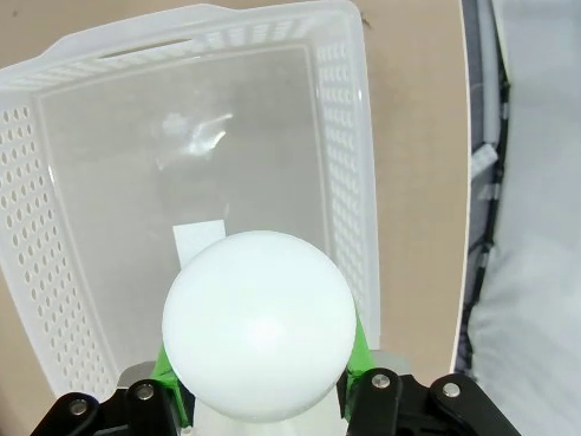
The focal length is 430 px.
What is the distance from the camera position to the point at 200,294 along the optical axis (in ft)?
0.366

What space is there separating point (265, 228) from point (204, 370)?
0.193 meters

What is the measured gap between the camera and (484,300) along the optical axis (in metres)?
1.294

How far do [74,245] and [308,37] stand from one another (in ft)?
0.696

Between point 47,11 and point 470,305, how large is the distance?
1436mm

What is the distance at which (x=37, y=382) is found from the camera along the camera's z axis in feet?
1.034

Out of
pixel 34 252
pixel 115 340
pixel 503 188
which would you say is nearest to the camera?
pixel 34 252

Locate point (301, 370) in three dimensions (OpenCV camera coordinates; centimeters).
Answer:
(0.3, 3.8, 10.4)

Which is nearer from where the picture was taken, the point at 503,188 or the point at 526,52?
the point at 526,52

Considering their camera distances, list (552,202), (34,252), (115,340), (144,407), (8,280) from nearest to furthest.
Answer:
1. (144,407)
2. (8,280)
3. (34,252)
4. (115,340)
5. (552,202)

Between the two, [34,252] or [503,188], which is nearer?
[34,252]

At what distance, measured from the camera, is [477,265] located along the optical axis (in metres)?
1.271

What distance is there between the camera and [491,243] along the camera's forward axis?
4.008ft

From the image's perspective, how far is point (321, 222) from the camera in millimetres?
296

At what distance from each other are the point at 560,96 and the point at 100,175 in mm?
1019

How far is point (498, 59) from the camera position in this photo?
1.016 metres

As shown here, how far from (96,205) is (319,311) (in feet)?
0.712

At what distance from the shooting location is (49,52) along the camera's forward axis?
0.174m

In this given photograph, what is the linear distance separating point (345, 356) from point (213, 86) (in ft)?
0.659

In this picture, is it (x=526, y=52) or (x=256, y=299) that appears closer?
(x=256, y=299)

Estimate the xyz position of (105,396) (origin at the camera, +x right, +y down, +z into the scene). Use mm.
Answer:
(-146, 142, 300)

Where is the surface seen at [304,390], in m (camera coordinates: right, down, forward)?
(0.004, 0.044, 0.104)

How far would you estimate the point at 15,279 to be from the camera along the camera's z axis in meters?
0.210
